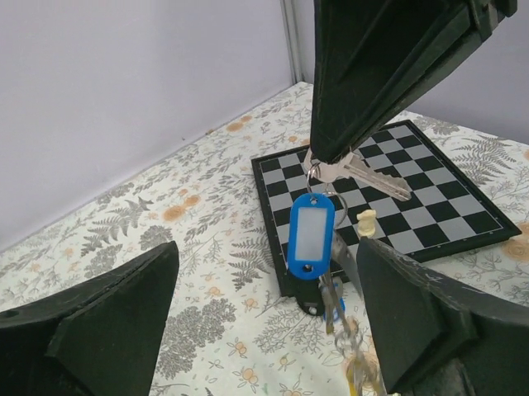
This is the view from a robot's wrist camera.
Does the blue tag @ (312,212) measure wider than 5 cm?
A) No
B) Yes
A
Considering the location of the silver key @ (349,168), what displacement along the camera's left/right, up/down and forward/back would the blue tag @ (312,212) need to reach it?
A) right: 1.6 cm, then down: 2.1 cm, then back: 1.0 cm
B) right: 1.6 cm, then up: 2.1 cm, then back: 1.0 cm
B
